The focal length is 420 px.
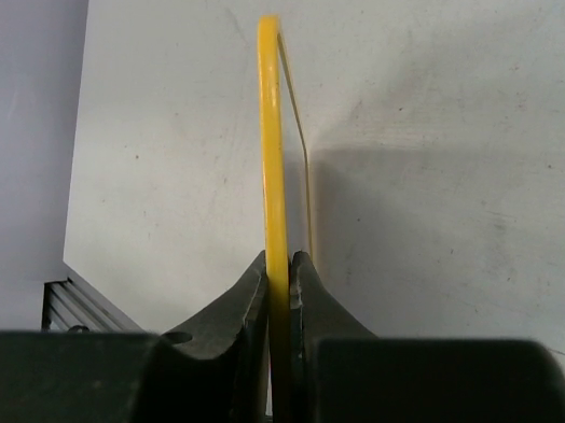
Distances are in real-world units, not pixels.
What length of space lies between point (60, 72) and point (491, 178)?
751mm

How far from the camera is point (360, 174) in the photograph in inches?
11.64

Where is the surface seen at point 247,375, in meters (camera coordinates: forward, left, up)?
(0.084, 0.007, -0.033)

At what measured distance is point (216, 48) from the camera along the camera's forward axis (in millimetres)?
435

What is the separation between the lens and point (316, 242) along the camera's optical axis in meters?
0.32

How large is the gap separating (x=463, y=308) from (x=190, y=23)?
0.41 m

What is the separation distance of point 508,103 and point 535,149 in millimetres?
30

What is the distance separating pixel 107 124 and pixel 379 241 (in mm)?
504

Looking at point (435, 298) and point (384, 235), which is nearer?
point (435, 298)

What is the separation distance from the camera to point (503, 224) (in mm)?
224

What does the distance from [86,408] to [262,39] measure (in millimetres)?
106

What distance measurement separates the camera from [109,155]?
62.6 centimetres

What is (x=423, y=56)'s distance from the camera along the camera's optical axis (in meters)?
0.26

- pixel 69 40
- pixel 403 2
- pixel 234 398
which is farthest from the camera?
pixel 69 40

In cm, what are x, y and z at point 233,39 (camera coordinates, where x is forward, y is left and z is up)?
(41.3, 4.7, 16.8)

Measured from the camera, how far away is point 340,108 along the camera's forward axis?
1.022 ft

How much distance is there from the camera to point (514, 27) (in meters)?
0.22

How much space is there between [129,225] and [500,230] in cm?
46.9

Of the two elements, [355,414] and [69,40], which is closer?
[355,414]

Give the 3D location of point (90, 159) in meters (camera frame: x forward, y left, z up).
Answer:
(0.684, 0.306, 0.082)

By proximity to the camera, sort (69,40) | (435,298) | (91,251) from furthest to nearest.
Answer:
1. (69,40)
2. (91,251)
3. (435,298)

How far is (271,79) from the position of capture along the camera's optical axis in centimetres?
11.4
